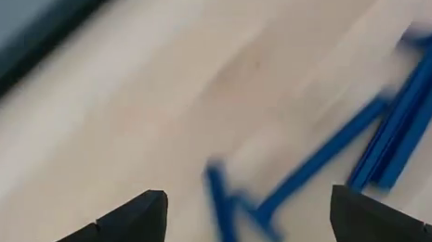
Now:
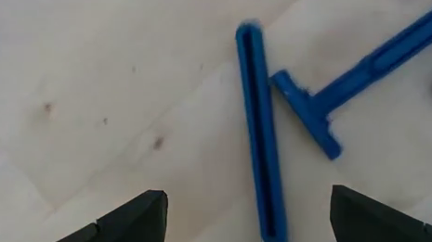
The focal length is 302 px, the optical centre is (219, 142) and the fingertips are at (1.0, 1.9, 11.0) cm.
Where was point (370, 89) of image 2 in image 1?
[299, 192]
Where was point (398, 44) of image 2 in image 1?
[311, 161]
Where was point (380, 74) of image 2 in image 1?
[303, 181]
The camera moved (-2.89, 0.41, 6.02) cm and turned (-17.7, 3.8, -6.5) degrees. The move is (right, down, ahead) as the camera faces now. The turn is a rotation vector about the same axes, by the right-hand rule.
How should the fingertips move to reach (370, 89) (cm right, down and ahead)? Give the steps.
Match in image 1: (299, 192)
Lens distortion: small
With the camera's turn undone = (299, 192) rotated by (17.7, -3.8, 6.5) degrees = (277, 106)
Parallax in x = 277 - 370 = -93 px
Pixels from centre = 277 - 219 = 58 px
Depth = (focal length · move right - pixels from centre · move ahead) / parallax = (302 · (-2.89) - 58 · 6.02) / (-93) = (-872.78 - 349.16) / (-93) = -1221.94 / (-93) = 13.1 cm
Right of the camera = (x - centre x) · depth / focal length = (370 - 219) · 13.1 / 302 = 6.5 cm
Down from the camera = (y - centre y) · depth / focal length = (89 - 142) · 13.1 / 302 = -2.3 cm
From the fingertips = (right, down, depth) - fingertips = (6.5, -2.3, 13.1) - (1.0, 1.9, 11.0) = (5.5, -4.2, 2.1) cm
Is that point where the fingertips would close? no
